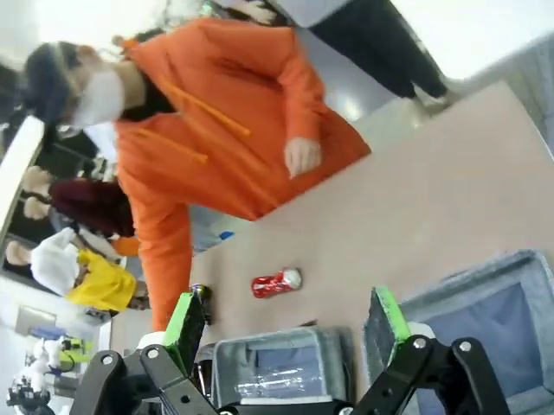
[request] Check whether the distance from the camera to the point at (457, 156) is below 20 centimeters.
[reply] No
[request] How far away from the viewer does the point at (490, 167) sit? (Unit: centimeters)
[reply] I'd estimate 43.4 centimeters.
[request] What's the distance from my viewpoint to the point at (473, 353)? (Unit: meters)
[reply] 0.079 meters.
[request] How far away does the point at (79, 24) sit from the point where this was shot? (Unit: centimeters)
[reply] Around 275.7 centimeters.
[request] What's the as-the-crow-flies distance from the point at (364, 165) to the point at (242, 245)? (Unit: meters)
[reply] The distance is about 0.424 meters.
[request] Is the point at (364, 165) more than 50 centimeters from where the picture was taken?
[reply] Yes
